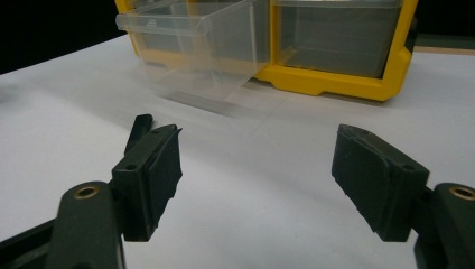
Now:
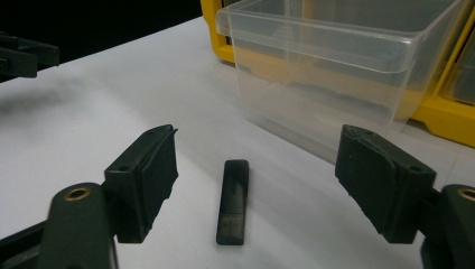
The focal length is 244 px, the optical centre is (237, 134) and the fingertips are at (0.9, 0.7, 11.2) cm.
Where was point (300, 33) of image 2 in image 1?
[160, 22]
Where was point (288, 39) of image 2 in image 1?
[153, 26]
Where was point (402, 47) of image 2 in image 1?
[199, 21]
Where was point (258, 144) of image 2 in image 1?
[162, 107]
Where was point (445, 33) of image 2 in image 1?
[247, 18]
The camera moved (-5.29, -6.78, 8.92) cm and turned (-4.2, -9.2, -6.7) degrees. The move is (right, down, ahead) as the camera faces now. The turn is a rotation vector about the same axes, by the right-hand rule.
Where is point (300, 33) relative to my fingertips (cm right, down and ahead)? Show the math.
In image 1: (160, 22)
Lens distortion: small
Corrected for the turn = (160, 22) rotated by (4.2, 9.2, 6.7) degrees = (214, -2)
Shift in x = 214 - 300 = -86 px
Pixels from centre = 214 - 237 = -23 px
Depth = (focal length · move right - pixels from centre · move ahead) / shift = (244 · (-5.29) - (-23) · 8.92) / (-86) = (-1290.76 - (-205.16)) / (-86) = -1085.6 / (-86) = 12.6 cm
Right of the camera = (x - centre x) · depth / focal length = (300 - 237) · 12.6 / 244 = 3.3 cm
Down from the camera = (y - centre y) · depth / focal length = (33 - 134) · 12.6 / 244 = -5.2 cm
Offset = (right, down, depth) - fingertips = (3.3, -5.2, 12.6) - (0.9, 0.7, 11.2) = (2.4, -5.9, 1.4) cm
Between the fingers? no
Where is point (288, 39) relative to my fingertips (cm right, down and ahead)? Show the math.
In image 1: (153, 26)
Lens distortion: small
Corrected for the turn = (153, 26) rotated by (4.2, 9.2, 6.7) degrees = (207, 2)
Shift in x = 207 - 288 = -81 px
Pixels from centre = 207 - 237 = -30 px
Depth = (focal length · move right - pixels from centre · move ahead) / shift = (244 · (-5.29) - (-30) · 8.92) / (-81) = (-1290.76 - (-267.6)) / (-81) = -1023.16 / (-81) = 12.6 cm
Right of the camera = (x - centre x) · depth / focal length = (288 - 237) · 12.6 / 244 = 2.6 cm
Down from the camera = (y - centre y) · depth / focal length = (39 - 134) · 12.6 / 244 = -4.9 cm
Offset = (right, down, depth) - fingertips = (2.6, -4.9, 12.6) - (0.9, 0.7, 11.2) = (1.7, -5.6, 1.4) cm
Between the fingers? no
